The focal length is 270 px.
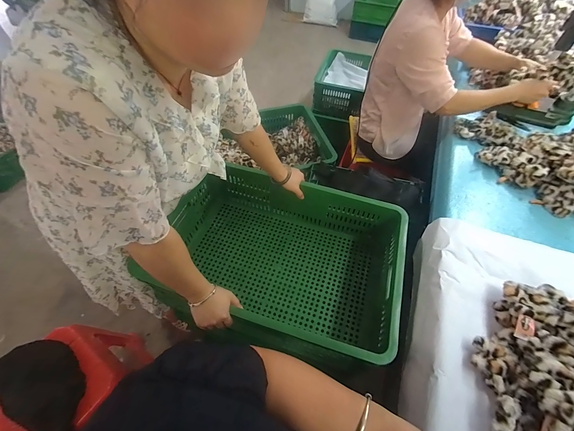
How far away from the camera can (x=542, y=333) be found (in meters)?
0.456

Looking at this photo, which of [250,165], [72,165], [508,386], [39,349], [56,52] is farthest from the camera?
[250,165]

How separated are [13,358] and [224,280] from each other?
56.3 cm

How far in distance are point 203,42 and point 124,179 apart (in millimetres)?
196

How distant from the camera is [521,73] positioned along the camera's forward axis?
888 millimetres

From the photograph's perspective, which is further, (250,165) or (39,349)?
(250,165)

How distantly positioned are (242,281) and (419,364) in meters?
0.489

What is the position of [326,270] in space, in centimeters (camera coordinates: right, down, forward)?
(12.3, 17.0, 83.1)

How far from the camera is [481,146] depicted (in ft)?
2.712

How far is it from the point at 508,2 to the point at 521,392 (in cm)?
148.2

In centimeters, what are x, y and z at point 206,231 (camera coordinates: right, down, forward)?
(-27.5, 5.4, 91.8)

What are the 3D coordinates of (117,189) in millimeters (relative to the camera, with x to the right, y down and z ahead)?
(-222, -34, 353)

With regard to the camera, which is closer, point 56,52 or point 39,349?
point 56,52

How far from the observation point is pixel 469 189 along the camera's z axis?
72.1 cm

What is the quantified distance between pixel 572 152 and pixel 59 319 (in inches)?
78.75

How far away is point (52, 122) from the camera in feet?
0.924

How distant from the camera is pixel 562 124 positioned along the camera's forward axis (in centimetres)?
91.6

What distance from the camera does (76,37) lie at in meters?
0.281

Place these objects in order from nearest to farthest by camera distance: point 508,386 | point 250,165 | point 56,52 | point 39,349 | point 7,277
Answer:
point 56,52, point 508,386, point 39,349, point 250,165, point 7,277

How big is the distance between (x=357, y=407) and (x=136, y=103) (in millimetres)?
505

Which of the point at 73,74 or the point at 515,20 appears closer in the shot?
the point at 73,74

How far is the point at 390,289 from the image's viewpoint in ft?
2.078

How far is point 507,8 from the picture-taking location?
1.133 metres
